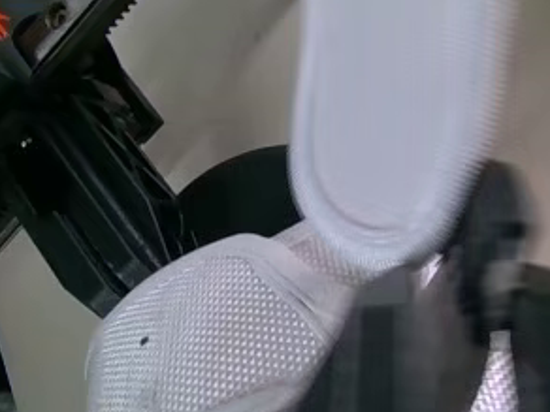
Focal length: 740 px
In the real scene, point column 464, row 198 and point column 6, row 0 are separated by 141 millimetres, point to point.
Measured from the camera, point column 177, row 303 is 125 millimetres away.
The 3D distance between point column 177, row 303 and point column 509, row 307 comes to 59 millimetres.
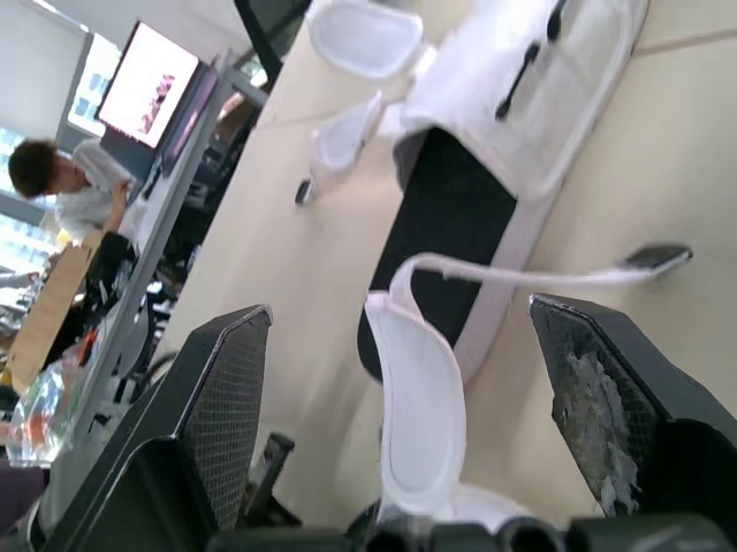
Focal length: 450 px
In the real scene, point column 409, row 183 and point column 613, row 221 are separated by 117 millimetres, point to point.
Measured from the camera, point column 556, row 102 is 205 millimetres away.
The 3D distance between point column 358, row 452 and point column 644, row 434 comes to 230 millimetres.
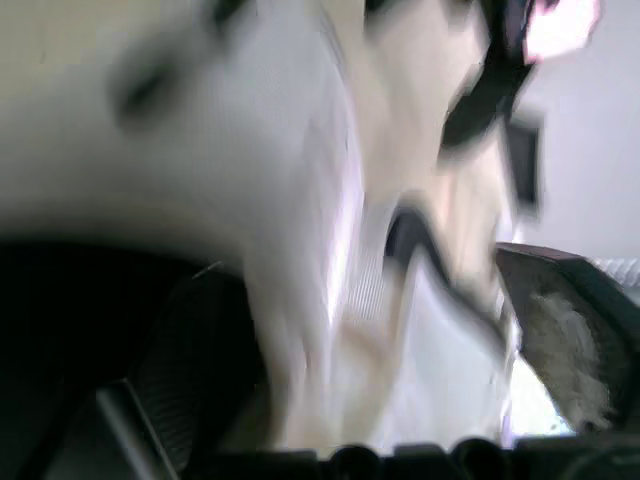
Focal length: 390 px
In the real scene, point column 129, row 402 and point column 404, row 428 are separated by 118 millimetres, point to point.
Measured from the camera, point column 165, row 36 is 132 millimetres away.
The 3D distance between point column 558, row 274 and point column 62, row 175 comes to 127 millimetres.
